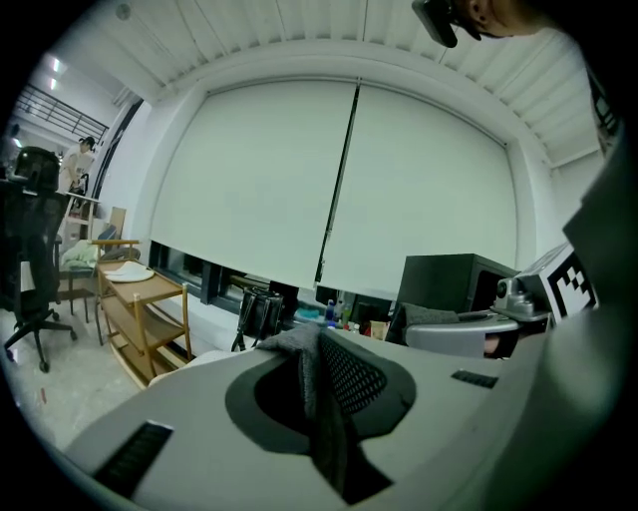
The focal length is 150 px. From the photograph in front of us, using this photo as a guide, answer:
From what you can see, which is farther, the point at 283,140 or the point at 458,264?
the point at 283,140

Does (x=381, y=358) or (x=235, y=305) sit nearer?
(x=381, y=358)

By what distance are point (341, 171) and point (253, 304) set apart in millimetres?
968

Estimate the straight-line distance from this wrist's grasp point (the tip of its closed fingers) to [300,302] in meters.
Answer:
1.407

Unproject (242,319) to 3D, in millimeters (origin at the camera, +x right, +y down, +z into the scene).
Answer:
(-453, 384, 797)

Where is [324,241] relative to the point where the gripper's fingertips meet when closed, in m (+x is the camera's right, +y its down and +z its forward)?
(0.022, -0.137, 0.766)

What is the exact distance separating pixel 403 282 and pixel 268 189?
0.937m

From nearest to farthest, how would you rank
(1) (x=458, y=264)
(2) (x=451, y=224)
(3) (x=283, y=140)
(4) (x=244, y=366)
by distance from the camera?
(4) (x=244, y=366) → (1) (x=458, y=264) → (2) (x=451, y=224) → (3) (x=283, y=140)

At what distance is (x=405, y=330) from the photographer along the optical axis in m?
0.130

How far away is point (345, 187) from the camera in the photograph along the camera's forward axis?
0.875 meters

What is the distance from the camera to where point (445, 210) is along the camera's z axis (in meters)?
0.825

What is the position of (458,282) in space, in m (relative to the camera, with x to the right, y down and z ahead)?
(0.349, 0.070, 0.296)

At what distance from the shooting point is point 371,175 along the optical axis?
86.5 centimetres

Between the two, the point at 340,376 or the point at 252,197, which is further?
the point at 252,197

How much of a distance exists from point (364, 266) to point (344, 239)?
20.1cm

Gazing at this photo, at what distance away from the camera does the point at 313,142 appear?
2.917 feet

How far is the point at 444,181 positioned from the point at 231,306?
1.832m

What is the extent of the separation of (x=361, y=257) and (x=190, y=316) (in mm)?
1176

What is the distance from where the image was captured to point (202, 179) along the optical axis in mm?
963

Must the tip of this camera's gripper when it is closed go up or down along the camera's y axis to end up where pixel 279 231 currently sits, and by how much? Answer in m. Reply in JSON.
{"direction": "up", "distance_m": 0.201}

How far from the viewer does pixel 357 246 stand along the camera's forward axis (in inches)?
34.03

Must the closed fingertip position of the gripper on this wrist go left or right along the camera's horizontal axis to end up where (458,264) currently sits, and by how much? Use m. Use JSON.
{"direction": "right", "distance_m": 0.351}

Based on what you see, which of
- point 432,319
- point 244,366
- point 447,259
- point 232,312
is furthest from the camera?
point 232,312

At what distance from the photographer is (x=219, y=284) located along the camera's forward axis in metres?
1.109

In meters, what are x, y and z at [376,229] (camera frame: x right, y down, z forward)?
(0.340, -0.156, 0.858)

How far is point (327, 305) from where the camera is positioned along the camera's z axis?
1.247m

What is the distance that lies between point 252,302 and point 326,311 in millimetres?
651
